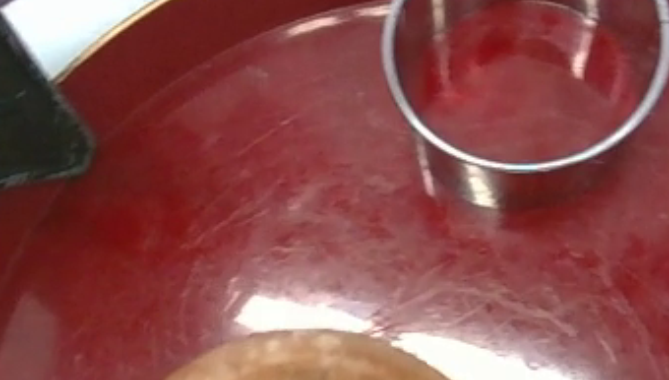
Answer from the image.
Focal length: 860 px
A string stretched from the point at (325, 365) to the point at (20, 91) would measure seven inches.
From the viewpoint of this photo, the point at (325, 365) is three inches away.
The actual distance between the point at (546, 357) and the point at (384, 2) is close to five inches.
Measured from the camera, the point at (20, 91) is nine inches away.
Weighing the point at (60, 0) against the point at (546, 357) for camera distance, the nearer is the point at (546, 357).
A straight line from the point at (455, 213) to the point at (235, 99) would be three inches long.
